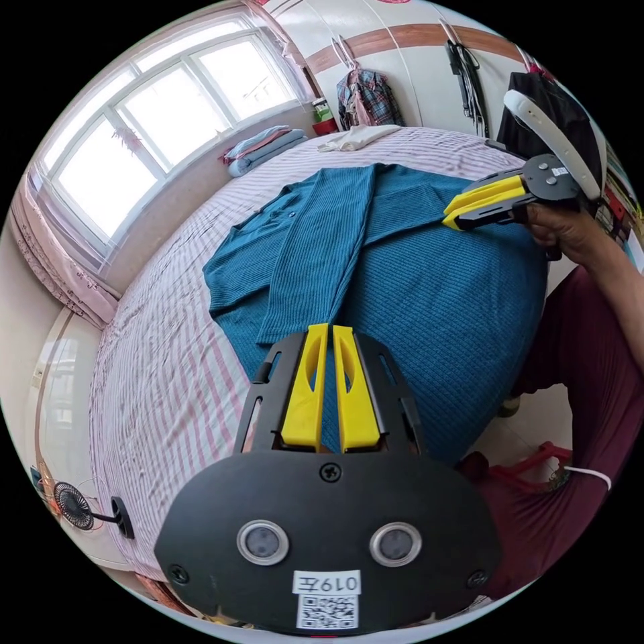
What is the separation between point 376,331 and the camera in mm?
256

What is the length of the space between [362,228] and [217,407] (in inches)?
18.57

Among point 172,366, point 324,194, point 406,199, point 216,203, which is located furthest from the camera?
point 216,203

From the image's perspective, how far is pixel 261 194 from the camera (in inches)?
31.25

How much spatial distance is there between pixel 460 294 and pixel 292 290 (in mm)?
286

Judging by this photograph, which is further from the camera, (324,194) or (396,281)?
(324,194)

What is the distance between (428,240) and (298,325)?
0.283 meters

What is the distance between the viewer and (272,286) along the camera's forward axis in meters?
0.373

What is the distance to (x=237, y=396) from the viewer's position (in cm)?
31.3

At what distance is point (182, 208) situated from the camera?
1.610 meters

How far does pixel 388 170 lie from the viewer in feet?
1.516

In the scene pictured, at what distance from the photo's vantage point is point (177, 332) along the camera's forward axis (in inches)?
20.15

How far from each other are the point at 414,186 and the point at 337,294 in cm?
38.3

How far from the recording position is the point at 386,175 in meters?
0.457

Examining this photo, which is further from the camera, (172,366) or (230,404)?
(172,366)

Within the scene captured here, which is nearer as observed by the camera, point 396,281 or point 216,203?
point 396,281

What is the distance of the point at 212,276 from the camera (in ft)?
1.636

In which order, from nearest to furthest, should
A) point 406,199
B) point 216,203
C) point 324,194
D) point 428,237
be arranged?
point 428,237
point 406,199
point 324,194
point 216,203

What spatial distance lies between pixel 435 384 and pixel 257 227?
2.213 ft

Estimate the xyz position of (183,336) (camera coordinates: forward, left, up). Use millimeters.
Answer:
(482, 432, -27)

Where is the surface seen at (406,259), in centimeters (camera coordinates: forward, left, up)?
(29.7, -14.2, 11.8)

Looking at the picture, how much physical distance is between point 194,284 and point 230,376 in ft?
1.620

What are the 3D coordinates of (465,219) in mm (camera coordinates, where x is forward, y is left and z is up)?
(243, -246, 190)
